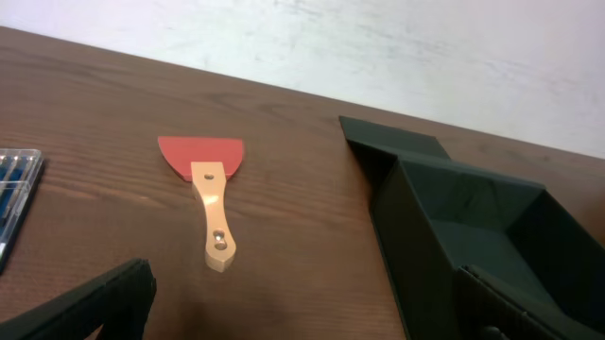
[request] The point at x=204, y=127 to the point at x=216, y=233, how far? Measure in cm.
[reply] 19.6 cm
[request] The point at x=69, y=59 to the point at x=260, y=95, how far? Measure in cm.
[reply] 29.3 cm
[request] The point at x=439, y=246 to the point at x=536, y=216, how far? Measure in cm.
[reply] 21.0 cm
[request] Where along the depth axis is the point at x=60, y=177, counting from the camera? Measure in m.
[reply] 0.289 m
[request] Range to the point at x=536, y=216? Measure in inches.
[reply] 14.2 in
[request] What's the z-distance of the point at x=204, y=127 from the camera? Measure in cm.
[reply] 41.7 cm
